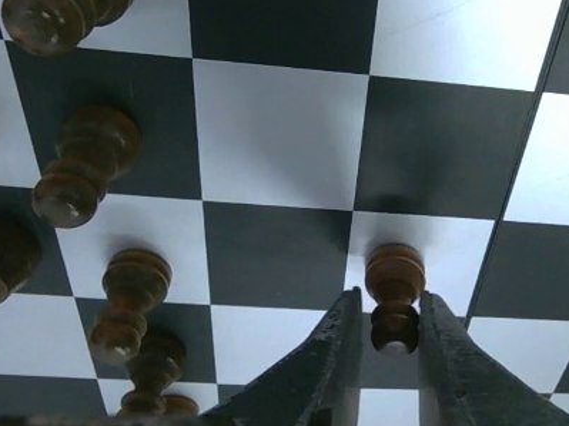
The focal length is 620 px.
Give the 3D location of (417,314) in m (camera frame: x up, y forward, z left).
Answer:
(-0.024, 0.143, -0.031)

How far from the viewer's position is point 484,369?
3.59 inches

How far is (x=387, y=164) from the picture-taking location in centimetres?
14.0

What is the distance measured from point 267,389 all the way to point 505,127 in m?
0.080

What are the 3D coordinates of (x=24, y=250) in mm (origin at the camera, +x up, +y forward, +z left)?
(-9, 159, 60)

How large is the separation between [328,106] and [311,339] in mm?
51

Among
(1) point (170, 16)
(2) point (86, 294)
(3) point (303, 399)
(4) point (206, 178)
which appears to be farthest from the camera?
(2) point (86, 294)

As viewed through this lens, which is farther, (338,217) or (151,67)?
(338,217)

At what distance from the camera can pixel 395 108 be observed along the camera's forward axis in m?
0.131

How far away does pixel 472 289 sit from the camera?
0.532ft

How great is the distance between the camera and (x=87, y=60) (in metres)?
0.131

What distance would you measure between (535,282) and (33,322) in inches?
5.44

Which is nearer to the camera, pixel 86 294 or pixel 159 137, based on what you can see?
pixel 159 137

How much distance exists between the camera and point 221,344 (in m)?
0.183

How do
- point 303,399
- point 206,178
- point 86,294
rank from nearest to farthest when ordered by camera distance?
point 303,399
point 206,178
point 86,294

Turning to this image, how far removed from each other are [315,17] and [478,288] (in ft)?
0.280

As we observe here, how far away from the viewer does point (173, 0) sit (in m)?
0.122

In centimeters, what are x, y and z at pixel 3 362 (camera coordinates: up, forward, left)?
(-4.4, 19.5, 8.0)

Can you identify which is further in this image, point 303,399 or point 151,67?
point 151,67

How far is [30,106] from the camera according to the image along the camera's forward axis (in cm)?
13.9

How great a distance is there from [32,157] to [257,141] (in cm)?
5.0

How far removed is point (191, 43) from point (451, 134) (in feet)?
0.187

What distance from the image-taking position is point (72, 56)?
131 mm
